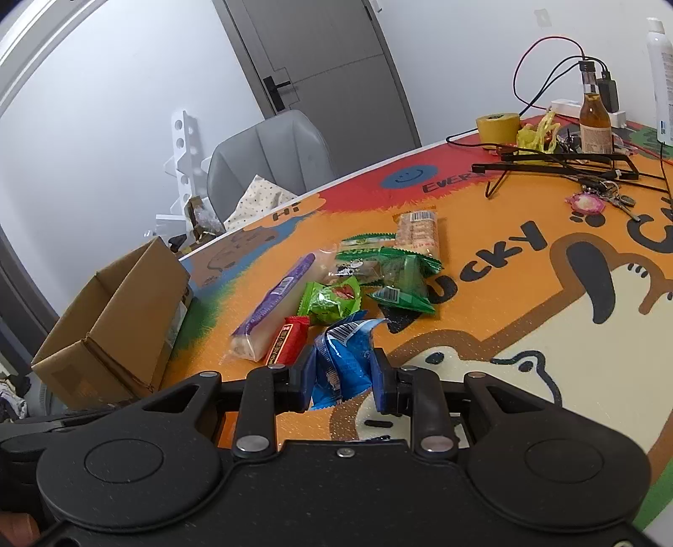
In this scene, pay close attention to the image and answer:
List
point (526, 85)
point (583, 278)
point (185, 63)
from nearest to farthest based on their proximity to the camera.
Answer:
point (583, 278)
point (526, 85)
point (185, 63)

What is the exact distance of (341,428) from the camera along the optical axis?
18.1cm

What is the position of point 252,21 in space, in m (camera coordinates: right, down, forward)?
(-0.563, -1.551, 1.368)

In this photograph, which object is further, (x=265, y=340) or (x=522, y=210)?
(x=522, y=210)

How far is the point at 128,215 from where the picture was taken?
180.5 cm

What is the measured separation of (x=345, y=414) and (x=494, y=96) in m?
1.202

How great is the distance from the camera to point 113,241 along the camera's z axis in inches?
73.48

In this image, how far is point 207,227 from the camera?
1.734 m

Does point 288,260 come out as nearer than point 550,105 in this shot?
Yes

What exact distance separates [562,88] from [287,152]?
92.5cm

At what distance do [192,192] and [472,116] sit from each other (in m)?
1.613

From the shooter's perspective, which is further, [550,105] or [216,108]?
[216,108]

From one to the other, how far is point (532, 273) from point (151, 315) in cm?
37.0

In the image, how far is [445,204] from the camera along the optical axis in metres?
0.361

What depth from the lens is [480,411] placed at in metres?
0.071

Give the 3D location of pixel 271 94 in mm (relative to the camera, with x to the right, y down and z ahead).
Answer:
(-455, -1120, 1650)

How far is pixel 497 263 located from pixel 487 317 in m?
0.064

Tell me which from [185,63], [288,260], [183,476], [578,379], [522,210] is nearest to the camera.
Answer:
[183,476]

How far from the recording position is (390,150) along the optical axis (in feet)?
6.487

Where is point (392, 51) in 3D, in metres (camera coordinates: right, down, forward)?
(0.289, -1.394, 1.566)

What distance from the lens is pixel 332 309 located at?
0.809ft

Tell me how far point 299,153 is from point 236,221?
0.327 metres

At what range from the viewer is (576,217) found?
0.817 ft
